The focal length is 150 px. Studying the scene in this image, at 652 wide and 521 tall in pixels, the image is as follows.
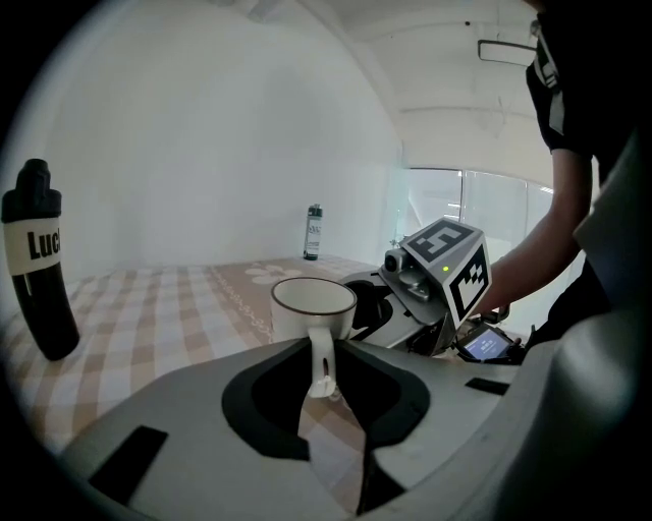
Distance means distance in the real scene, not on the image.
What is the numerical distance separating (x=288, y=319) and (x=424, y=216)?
3146mm

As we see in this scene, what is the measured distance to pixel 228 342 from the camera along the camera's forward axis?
16.8 cm

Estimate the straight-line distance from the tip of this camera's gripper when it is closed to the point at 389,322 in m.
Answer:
0.047

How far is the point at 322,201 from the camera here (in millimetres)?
818

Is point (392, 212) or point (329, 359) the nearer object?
point (329, 359)

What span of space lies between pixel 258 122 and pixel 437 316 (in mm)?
742

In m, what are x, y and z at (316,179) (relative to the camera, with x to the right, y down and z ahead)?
(-0.048, -0.417, 0.741)

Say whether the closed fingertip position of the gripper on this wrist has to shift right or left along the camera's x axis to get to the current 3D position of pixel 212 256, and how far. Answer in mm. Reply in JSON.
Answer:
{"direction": "left", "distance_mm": 387}

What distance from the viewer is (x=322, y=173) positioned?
765mm

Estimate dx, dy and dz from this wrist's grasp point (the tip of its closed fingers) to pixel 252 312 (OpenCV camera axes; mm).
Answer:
(-136, 40, 135)

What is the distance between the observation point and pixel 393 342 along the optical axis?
0.102 metres

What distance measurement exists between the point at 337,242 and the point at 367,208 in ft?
1.686

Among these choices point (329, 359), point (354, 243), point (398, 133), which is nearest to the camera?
point (329, 359)

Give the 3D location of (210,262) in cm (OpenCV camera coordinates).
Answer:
(-38.6, 0.8, 44.5)

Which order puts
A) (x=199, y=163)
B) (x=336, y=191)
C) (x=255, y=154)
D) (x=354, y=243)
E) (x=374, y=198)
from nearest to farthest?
(x=199, y=163)
(x=255, y=154)
(x=336, y=191)
(x=354, y=243)
(x=374, y=198)

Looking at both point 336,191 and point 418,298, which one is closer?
point 418,298

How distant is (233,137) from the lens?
0.394 metres

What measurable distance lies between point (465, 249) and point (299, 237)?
0.691 meters

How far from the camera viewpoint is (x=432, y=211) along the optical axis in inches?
94.14

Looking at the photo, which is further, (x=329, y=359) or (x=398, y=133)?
(x=398, y=133)

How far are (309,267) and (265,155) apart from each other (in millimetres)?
474

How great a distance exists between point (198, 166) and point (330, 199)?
0.675 meters

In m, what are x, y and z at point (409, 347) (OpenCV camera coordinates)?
(0.070, 0.074, 0.109)

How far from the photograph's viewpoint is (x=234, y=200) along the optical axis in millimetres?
467

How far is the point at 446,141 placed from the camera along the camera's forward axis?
67.17 inches

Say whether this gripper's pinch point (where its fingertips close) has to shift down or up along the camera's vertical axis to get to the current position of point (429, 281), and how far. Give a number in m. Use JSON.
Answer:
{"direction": "up", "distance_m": 0.034}

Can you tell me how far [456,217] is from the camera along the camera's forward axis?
7.052 feet
